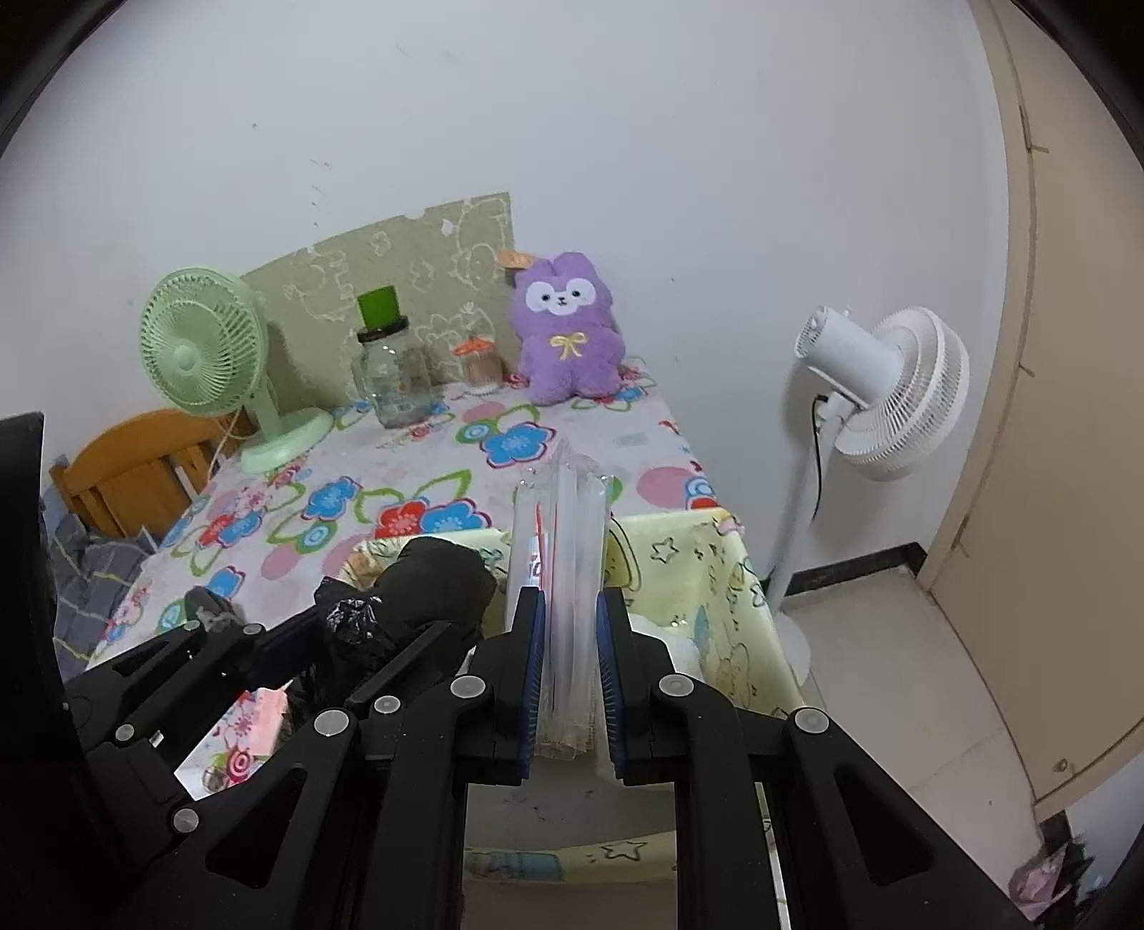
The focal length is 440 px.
Which way, right or left, should the white floor fan be pushed, as seen from the camera, to bring it to the middle of the picture? Left
For a viewer looking at a mirror reflection of this photo, which item sits on the right-hand side, the purple plush or the white floor fan? The purple plush
